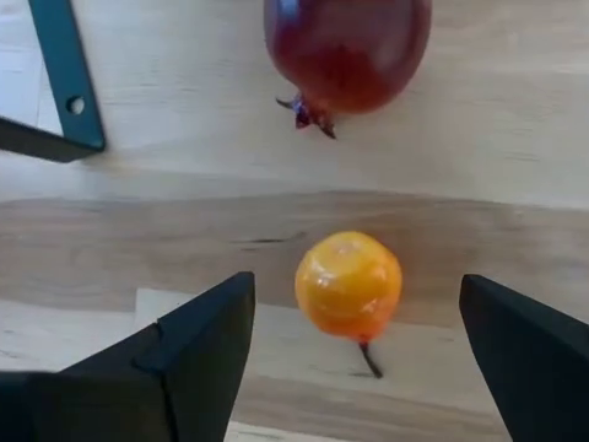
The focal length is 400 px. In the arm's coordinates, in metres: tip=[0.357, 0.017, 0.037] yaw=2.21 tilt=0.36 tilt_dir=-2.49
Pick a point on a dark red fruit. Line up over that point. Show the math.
Dark red fruit: at (346, 49)
Spot straight below the gripper: (354, 291)
Gap right in the picture ≈ -0.003 m
Gap up in the picture ≈ 0.065 m
Picture right, in the arm's axes = (cos(yaw), sin(yaw)) = (cos(2.21), sin(2.21)) = (-0.597, 0.803)
Picture up, in the arm's axes = (-sin(yaw), cos(yaw)) = (-0.803, -0.597)
Move = gap right × picture right + gap up × picture up = -0.003 × (-0.597, 0.803) + 0.065 × (-0.803, -0.597) = (-0.050, -0.041) m
Goal = tip + move = (0.357, 0.017) + (-0.050, -0.041) = (0.307, -0.024) m
Length of the move = √((-0.050)² + (-0.041)²) = 0.065 m
Lined up to begin with (within 0.02 m)? 0.065 ≥ 0.02, so no
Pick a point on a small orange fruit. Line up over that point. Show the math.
Small orange fruit: at (349, 285)
Spot straight below the gripper: (354, 291)
Gap right in the picture ≈ -0.002 m
Gap up in the picture ≈ 0.002 m
Picture right, in the arm's axes = (cos(yaw), sin(yaw)) = (cos(2.21), sin(2.21)) = (-0.597, 0.803)
Picture up, in the arm's axes = (-sin(yaw), cos(yaw)) = (-0.803, -0.597)
Move = gap right × picture right + gap up × picture up = -0.002 × (-0.597, 0.803) + 0.002 × (-0.803, -0.597) = (0.000, -0.003) m
Goal = tip + move = (0.357, 0.017) + (0.000, -0.003) = (0.357, 0.014) m
Length of the move = √(0.000² + (-0.003)²) = 0.003 m
Lined up to begin with (within 0.02 m)? 0.003 < 0.02, so yes
